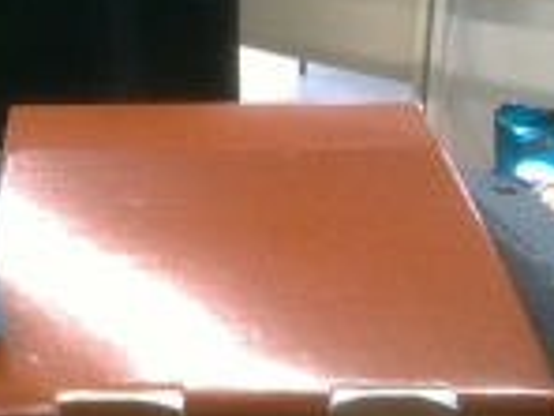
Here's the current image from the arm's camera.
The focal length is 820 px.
Compare the depth of point (24, 414) and point (166, 65); which is closer to the camera? Answer in a sentence.
Point (24, 414) is closer to the camera.
Estimate the distance between the camera and point (391, 1). Answer in a sentence.
It's roughly 1.78 m from the lens.
Order point (58, 414) and point (447, 5) by distance to the camera: which is closest? Tell me briefly.
Closer: point (58, 414)
